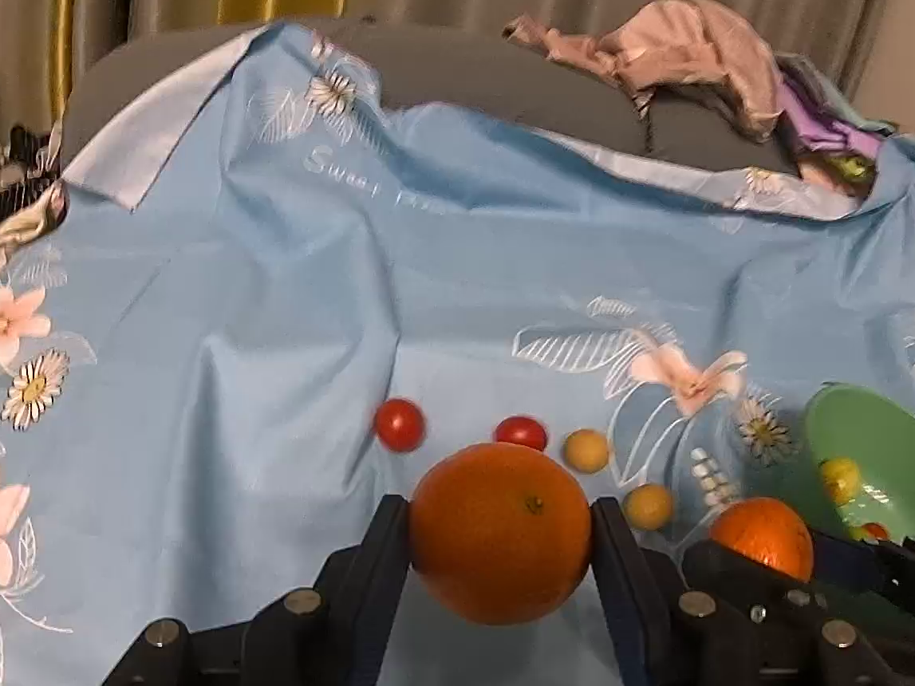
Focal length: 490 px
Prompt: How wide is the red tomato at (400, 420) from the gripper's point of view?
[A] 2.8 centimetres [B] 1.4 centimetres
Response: [A] 2.8 centimetres

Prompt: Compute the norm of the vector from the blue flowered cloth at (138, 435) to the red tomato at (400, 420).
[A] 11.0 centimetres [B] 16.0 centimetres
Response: [B] 16.0 centimetres

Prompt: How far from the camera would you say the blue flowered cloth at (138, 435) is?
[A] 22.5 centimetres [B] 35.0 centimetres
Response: [A] 22.5 centimetres

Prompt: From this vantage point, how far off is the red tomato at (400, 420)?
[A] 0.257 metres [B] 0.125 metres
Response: [A] 0.257 metres

